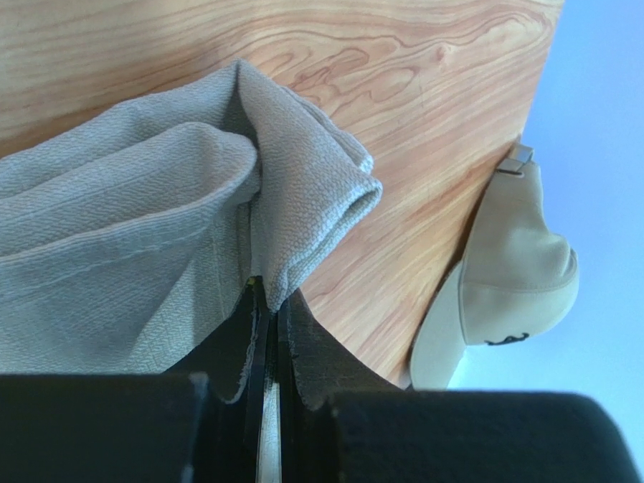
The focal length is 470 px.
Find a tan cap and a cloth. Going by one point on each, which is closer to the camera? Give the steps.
Tan cap: at (509, 288), depth ~ 43.1 cm
Cloth: at (85, 252), depth ~ 11.7 cm
Depths: 11.7 < 43.1
Answer: cloth
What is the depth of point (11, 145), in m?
0.11
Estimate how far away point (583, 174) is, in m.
0.50
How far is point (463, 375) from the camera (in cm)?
69.9
